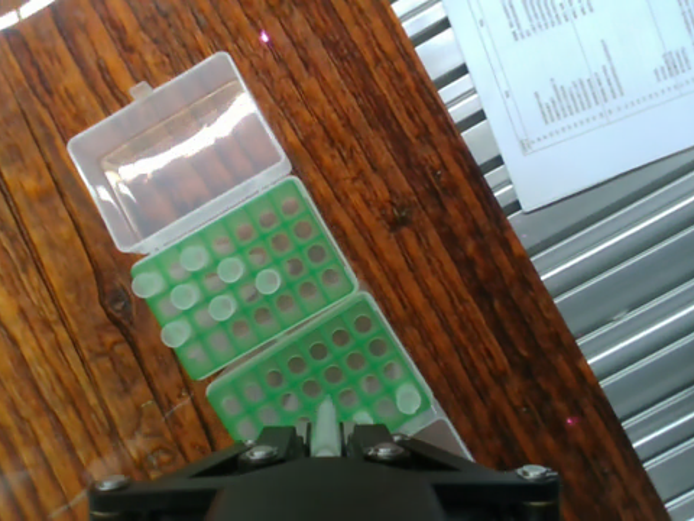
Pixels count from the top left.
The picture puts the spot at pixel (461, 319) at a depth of 550 millimetres.
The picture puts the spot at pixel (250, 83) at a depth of 542 millimetres.
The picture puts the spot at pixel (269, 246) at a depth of 412 millimetres.
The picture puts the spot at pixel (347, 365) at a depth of 416 millimetres.
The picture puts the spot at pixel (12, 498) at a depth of 564 millimetres.
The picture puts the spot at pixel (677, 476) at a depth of 557 millimetres.
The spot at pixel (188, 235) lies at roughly 415 millimetres from the camera.
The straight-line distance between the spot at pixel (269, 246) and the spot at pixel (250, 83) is 193 millimetres.
